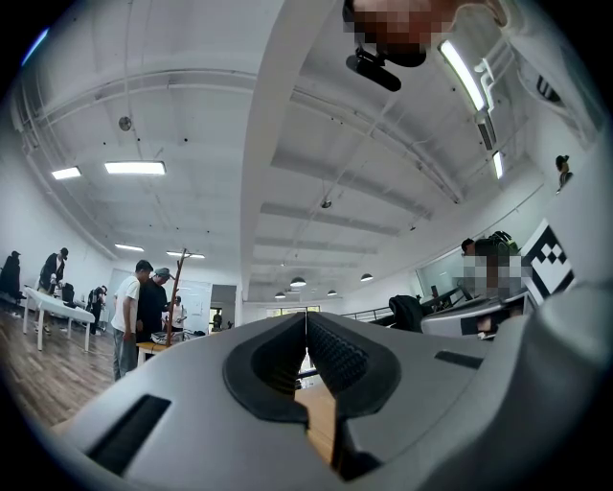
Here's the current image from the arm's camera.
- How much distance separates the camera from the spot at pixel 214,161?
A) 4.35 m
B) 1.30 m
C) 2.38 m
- C) 2.38 m
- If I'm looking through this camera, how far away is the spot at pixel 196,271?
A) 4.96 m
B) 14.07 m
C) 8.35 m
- A) 4.96 m
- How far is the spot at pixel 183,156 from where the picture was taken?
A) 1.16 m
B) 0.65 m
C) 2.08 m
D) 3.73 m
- C) 2.08 m
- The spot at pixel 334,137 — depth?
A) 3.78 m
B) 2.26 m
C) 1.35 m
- B) 2.26 m
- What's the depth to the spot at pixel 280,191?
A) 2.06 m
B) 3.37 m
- B) 3.37 m
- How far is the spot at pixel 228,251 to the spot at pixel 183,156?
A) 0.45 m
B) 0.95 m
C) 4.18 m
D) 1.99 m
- C) 4.18 m
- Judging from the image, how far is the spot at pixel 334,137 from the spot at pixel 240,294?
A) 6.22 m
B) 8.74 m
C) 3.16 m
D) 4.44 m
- A) 6.22 m
